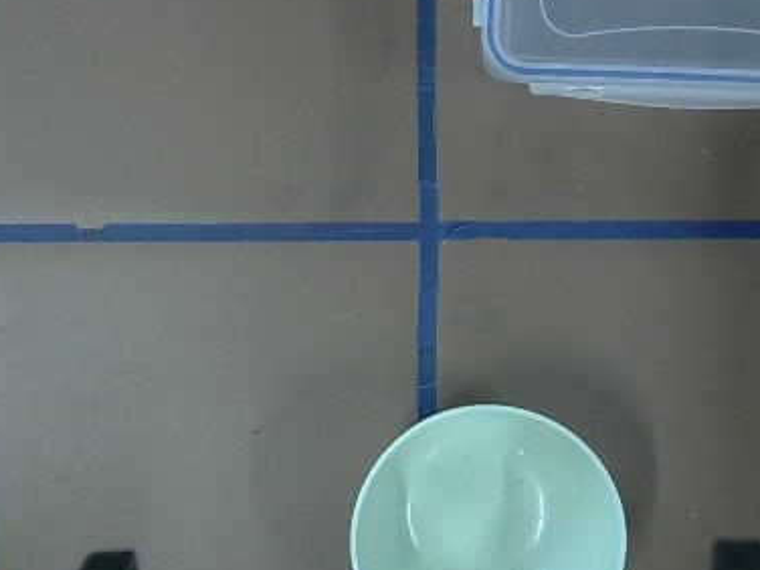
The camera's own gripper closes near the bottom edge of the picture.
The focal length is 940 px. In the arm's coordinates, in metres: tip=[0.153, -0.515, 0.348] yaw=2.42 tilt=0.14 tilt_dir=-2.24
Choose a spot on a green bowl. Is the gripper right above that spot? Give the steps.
Green bowl: at (488, 526)
Going straight down, the gripper lands at: (381, 354)
Offset right in the image ≈ 0.055 m
Offset up in the image ≈ -0.093 m
Image right, in the arm's axes = (cos(yaw), sin(yaw)) = (cos(2.42), sin(2.42)) = (-0.751, 0.661)
Image up, in the arm's axes = (-sin(yaw), cos(yaw)) = (-0.661, -0.751)
Move = offset right × image right + offset up × image up = 0.055 × (-0.751, 0.661) + (-0.093) × (-0.661, -0.751) = (0.020, 0.106) m
Goal = tip + move = (0.153, -0.515) + (0.020, 0.106) = (0.173, -0.409) m
Distance to move = √(0.020² + 0.106²) = 0.108 m
Lined up (within 0.02 m)? 0.108 ≥ 0.02, so no
